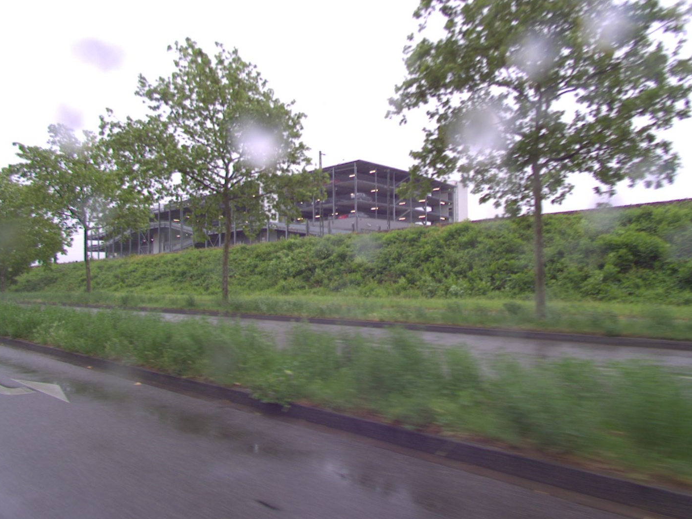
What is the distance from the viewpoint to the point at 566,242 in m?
28.7

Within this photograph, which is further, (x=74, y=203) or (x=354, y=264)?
(x=354, y=264)

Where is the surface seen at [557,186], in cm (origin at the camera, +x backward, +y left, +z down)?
(-1559, -672, -225)

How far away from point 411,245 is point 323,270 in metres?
7.67

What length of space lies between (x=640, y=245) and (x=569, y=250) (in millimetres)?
3775

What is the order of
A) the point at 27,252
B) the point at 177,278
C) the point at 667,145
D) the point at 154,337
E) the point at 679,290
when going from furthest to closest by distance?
the point at 177,278, the point at 27,252, the point at 679,290, the point at 667,145, the point at 154,337

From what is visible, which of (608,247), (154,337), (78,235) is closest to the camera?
(154,337)

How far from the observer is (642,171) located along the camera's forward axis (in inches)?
481

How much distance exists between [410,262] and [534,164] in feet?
71.8

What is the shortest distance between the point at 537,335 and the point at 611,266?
1579 cm

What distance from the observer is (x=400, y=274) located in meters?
33.4

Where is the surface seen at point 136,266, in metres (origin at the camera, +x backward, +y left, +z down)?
(-68.89, 29.30, 0.95)

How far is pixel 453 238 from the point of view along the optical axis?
3522 cm

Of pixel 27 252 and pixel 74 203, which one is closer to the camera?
pixel 74 203

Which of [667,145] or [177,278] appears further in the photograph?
[177,278]

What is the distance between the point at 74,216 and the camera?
3221 centimetres

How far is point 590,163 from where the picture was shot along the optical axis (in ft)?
49.8

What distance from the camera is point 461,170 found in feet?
56.9

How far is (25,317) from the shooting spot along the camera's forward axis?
1431cm

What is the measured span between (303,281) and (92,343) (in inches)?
1208

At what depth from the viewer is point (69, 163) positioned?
3393 centimetres

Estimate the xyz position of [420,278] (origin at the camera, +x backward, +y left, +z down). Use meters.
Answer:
(-32.32, -4.94, 1.24)

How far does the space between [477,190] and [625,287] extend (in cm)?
1086
